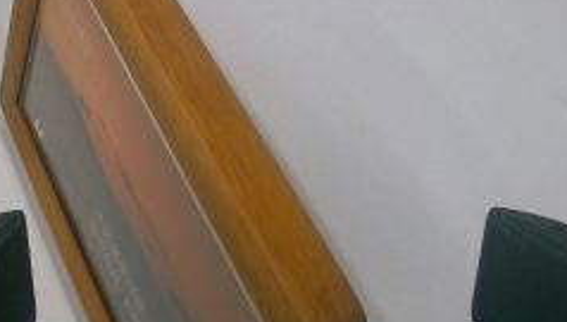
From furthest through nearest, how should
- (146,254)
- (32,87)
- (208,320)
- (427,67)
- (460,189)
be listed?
(427,67)
(460,189)
(32,87)
(146,254)
(208,320)

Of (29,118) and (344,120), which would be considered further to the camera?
(344,120)

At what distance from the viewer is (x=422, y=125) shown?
282 millimetres

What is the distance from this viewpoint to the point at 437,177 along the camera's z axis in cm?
27.0

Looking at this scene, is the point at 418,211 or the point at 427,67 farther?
the point at 427,67

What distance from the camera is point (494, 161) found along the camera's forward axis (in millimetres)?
279

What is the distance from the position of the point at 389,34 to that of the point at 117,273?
20.3cm

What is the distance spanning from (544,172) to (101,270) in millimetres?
222

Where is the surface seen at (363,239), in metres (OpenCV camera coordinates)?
(0.036, 0.037, 0.249)

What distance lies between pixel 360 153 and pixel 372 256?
0.05 meters

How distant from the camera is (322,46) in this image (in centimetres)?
29.3

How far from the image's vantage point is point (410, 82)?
0.959 feet

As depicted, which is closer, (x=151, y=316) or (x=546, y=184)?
(x=151, y=316)

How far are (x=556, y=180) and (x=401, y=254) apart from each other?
0.09 metres

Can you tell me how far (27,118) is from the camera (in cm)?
22.7

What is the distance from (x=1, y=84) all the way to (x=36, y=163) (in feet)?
0.14

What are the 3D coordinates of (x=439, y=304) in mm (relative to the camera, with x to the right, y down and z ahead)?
(69, 65, 242)

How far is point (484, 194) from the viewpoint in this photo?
27.0 centimetres

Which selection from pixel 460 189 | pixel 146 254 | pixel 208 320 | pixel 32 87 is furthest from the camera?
pixel 460 189

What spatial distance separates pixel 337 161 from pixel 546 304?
0.613 ft

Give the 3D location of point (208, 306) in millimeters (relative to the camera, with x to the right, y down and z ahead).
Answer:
(-20, 39, 134)

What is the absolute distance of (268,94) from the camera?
0.900ft

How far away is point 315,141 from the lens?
0.27m
